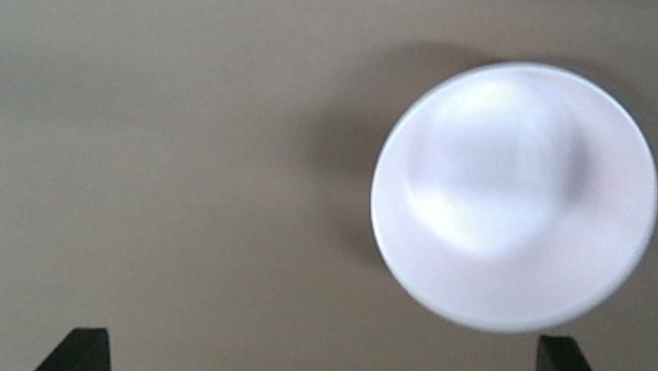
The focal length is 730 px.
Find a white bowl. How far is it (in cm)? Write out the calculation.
Position in the image: (515, 183)
Edges: (371, 197), (657, 197)
Size in the image = 657 − 371 = 286 px
True size ≈ 12.3 cm
Distance from the camera = focal length × true size ÷ size in the image = 730 × 12.3 ÷ 286 = 31.4 cm
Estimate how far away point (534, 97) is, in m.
0.324
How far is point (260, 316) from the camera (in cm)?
37.2
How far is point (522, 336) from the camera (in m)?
0.373
